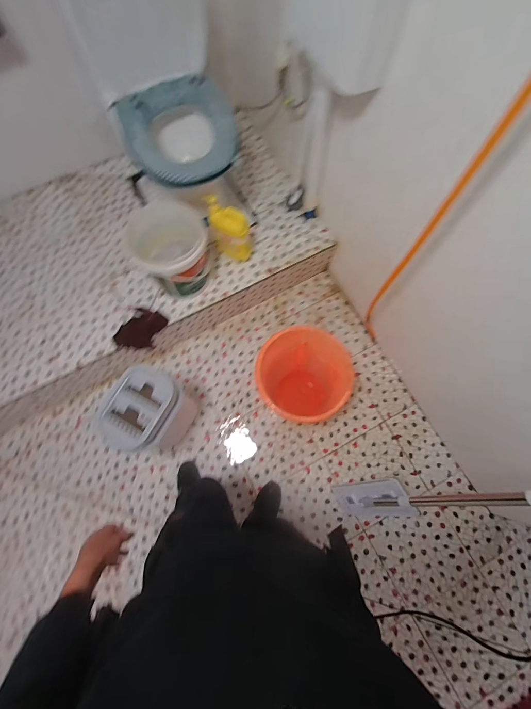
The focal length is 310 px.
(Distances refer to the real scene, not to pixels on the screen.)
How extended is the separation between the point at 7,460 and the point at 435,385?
6.014 feet

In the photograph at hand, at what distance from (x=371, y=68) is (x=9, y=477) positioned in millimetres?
1789

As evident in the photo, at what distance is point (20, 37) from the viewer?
3.574 ft

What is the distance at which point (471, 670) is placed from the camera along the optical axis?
1.070m

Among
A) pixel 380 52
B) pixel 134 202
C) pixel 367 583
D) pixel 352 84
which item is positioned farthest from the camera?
pixel 134 202

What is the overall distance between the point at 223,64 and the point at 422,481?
1.960 meters

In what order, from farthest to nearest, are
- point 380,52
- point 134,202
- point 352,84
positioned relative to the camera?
1. point 134,202
2. point 352,84
3. point 380,52

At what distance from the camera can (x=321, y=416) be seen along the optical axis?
102.8 centimetres

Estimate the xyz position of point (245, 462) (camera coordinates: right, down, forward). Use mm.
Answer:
(-82, 436, 1264)

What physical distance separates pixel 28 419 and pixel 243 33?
1.773 m

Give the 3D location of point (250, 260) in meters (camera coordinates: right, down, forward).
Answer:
(-0.063, -0.387, 1.296)

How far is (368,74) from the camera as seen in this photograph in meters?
0.773

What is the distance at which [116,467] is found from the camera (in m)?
1.252

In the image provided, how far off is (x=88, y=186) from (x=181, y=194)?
537mm

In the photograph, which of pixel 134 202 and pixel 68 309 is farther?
pixel 134 202

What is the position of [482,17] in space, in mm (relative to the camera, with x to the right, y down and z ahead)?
(391, -607, 564)

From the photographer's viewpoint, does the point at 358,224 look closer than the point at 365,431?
Yes

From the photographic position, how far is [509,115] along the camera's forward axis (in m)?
0.463

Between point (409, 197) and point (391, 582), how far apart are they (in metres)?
1.305

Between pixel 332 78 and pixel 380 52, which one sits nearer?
pixel 380 52

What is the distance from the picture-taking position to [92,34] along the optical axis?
2.991 ft

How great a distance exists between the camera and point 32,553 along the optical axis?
1.153 meters

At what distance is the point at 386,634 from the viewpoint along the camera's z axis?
1.094 meters
